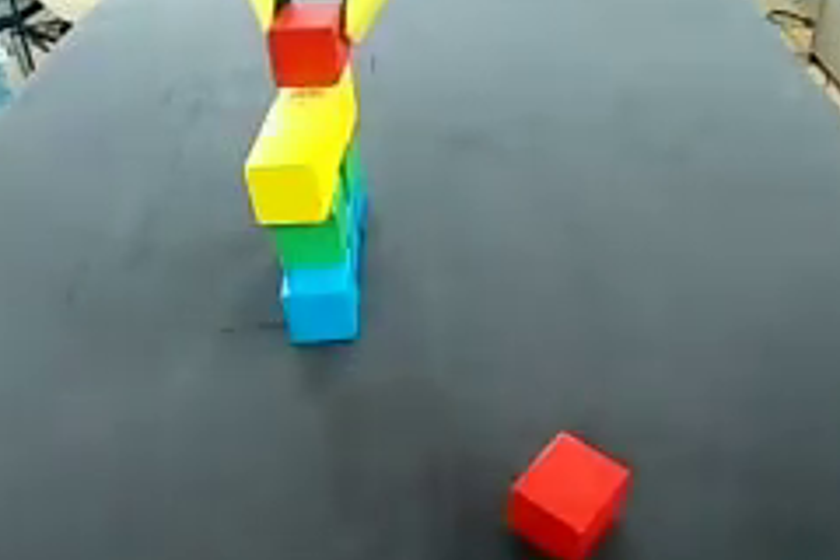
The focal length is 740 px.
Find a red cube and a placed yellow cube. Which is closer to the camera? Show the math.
Red cube: at (565, 505), depth ≈ 24.6 cm
Placed yellow cube: at (292, 173), depth ≈ 28.4 cm
Depths: 24.6 < 28.4
Closer: red cube
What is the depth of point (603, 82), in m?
0.499
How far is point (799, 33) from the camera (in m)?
2.288
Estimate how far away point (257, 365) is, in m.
0.329
